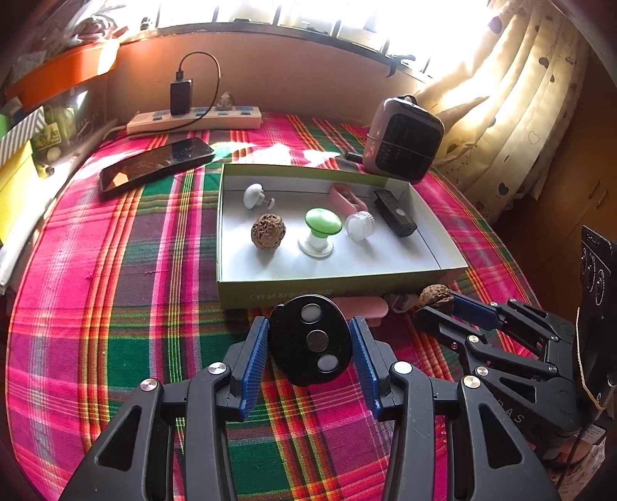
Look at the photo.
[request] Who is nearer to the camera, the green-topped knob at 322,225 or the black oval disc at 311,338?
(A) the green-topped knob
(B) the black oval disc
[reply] B
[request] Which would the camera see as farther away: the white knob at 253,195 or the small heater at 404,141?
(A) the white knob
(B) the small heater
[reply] B
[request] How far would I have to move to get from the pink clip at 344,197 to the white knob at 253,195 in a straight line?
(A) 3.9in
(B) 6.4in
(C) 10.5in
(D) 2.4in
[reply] A
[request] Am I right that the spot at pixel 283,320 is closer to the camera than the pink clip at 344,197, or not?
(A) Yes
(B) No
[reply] A
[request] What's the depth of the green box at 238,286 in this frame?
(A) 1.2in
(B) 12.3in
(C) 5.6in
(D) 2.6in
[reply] C
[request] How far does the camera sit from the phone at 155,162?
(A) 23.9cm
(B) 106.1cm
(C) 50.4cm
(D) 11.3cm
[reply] A
